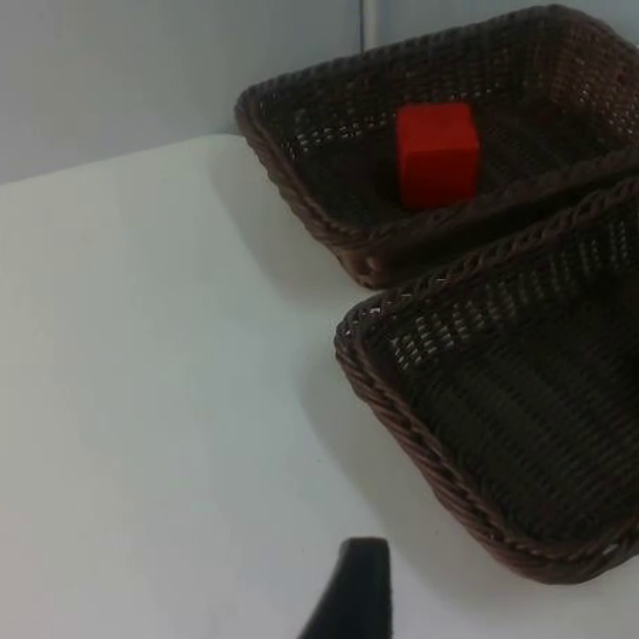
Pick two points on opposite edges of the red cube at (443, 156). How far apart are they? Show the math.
Real size ~ 5.1 cm
Opposite edges: (399, 156), (477, 156)
Apparent size = 477 - 399 = 78 px
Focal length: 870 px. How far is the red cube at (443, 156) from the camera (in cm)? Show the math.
Depth = focal length * real size / apparent size = 870 * 5.1 / 78 = 56.9 cm
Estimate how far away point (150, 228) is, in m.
0.63
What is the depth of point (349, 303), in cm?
57.4
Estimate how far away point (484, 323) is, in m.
0.53
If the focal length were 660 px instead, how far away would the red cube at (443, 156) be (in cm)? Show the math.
Depth = focal length * real size / apparent size = 660 * 5.1 / 78 = 43.2 cm
